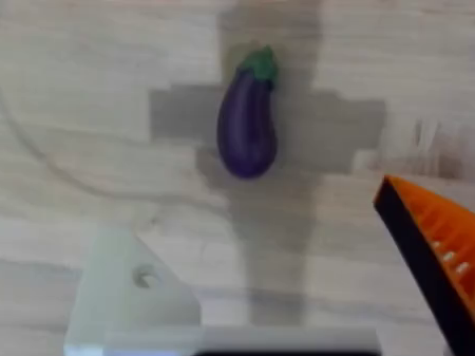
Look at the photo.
Operator: Compute the real length of the purple vegetable. (in centimetres) Round it. Tell me briefly.
Robot: around 9cm
Operator: Can you estimate how wide the purple vegetable actually is, in centimetres? Round it. Tell me briefly.
Robot: 4cm or so.
Operator: How far into the scene is the purple vegetable, counting from the camera, in centimetres? Round it. Tell me briefly.
Robot: Maybe 27cm.
